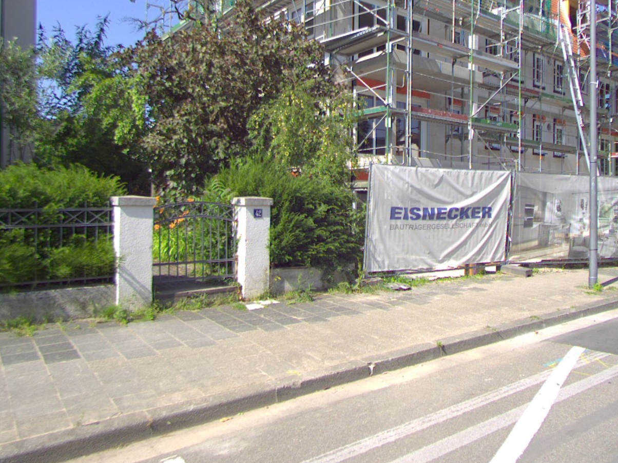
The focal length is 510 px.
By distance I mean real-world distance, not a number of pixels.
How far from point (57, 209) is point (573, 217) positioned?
372 inches

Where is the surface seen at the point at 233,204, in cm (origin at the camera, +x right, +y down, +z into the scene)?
(-108, -38, 739)

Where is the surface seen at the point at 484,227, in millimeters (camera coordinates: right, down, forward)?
(3366, -65, 9570)

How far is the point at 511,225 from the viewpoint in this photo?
9.90 m

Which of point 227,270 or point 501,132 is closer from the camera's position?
point 227,270

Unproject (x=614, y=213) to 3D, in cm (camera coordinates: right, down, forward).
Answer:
(669, -37, 1078)

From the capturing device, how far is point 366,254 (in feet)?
27.3

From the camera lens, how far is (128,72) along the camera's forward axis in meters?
9.94

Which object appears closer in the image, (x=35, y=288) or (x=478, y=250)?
(x=35, y=288)

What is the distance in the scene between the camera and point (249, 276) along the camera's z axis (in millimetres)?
7413

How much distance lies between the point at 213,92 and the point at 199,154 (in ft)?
4.18

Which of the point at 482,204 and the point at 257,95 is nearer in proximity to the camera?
the point at 482,204

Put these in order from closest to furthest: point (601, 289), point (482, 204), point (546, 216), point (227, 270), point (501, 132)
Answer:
point (227, 270), point (601, 289), point (482, 204), point (546, 216), point (501, 132)

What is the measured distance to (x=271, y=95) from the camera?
10072 millimetres

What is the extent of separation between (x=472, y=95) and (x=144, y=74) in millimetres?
10804

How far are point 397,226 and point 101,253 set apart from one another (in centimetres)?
458

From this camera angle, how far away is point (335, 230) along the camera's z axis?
8230 millimetres

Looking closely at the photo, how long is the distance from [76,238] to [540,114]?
21124mm

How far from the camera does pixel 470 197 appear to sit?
30.5 ft

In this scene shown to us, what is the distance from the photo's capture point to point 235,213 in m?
7.55

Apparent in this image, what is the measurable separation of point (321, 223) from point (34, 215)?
3.98m

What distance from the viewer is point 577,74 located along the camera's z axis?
2093 cm

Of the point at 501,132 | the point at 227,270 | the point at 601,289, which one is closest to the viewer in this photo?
the point at 227,270
